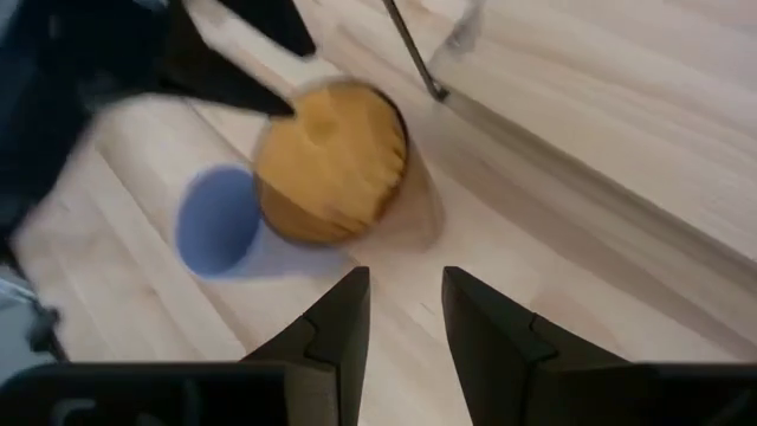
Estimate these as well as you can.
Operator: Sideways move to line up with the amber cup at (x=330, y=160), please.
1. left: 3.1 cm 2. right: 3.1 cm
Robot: 1
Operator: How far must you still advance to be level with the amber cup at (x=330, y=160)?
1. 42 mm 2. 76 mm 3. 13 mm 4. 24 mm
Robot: 2
